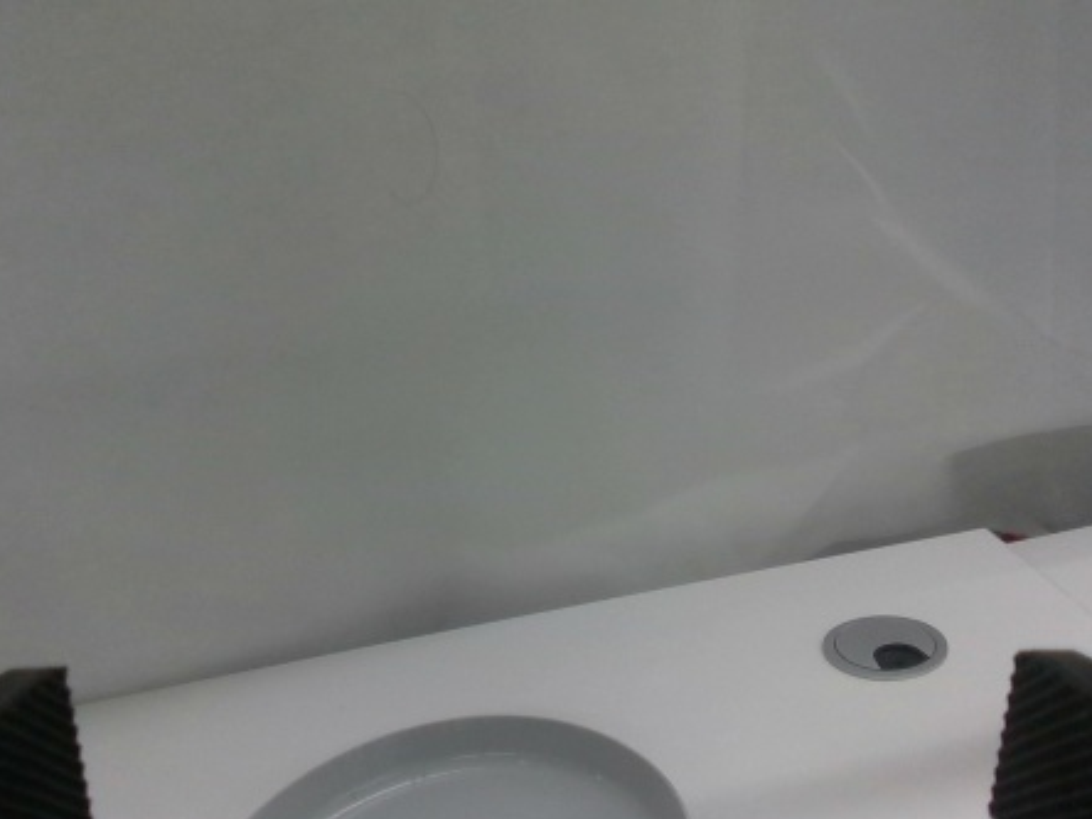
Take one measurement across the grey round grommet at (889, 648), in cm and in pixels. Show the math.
True span ≈ 5.5 cm
Edge pixels: (825, 648), (945, 648)
Span in the image = 945 − 825 = 120 px
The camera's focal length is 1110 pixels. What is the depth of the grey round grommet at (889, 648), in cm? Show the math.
Distance from the camera = focal length × true span / span in the image = 1110 × 5.5 / 120 = 50.9 cm
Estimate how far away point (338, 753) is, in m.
0.527
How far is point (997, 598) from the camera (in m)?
0.568
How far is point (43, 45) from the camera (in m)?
0.518
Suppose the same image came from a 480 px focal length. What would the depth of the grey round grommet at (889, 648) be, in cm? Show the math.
Distance from the camera = focal length × true span / span in the image = 480 × 5.5 / 120 = 22.0 cm
